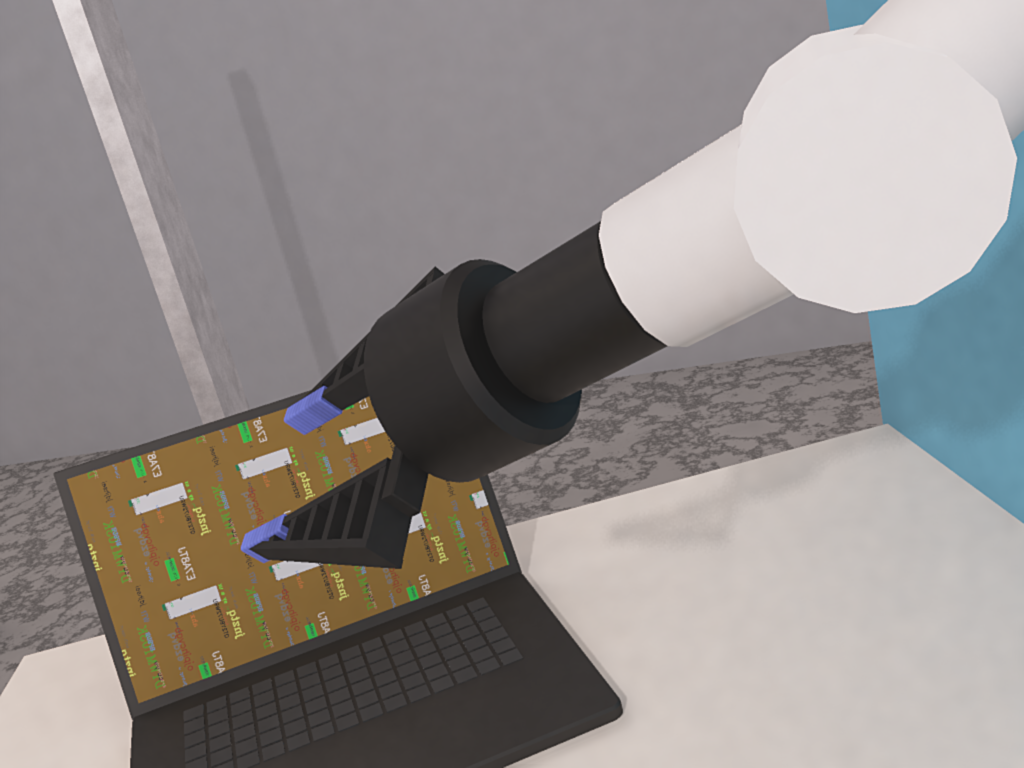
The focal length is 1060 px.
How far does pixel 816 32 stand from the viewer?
3071mm

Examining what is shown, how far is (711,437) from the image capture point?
2.955 m

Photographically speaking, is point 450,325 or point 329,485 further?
point 329,485

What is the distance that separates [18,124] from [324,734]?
3583mm

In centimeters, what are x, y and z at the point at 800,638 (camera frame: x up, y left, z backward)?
(-18.8, -21.3, -78.6)

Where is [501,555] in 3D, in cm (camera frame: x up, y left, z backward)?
(-15.4, 0.9, -95.6)

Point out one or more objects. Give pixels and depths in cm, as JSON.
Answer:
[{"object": "laptop", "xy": [316, 630], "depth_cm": 91.6}]

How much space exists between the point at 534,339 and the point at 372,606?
64.8cm

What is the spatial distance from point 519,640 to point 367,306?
2951mm

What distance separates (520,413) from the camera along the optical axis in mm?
342

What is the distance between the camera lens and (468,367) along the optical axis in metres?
0.333

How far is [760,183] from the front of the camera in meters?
0.259

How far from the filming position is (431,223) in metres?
3.552

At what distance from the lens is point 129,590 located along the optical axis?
0.892 m

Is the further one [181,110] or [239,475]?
[181,110]

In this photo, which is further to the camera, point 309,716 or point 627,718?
point 309,716

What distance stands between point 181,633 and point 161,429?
3.392m

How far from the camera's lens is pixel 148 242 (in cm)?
208.9
